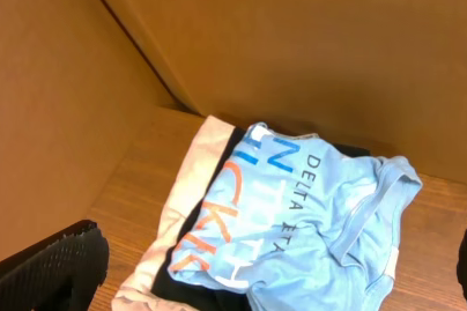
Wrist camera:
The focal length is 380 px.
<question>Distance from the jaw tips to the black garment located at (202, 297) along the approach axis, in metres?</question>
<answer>0.191</answer>
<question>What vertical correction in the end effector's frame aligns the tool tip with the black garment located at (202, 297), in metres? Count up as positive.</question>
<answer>-0.276</answer>
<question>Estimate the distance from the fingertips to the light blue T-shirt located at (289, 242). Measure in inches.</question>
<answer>11.8</answer>
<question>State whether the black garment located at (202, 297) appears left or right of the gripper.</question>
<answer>left</answer>
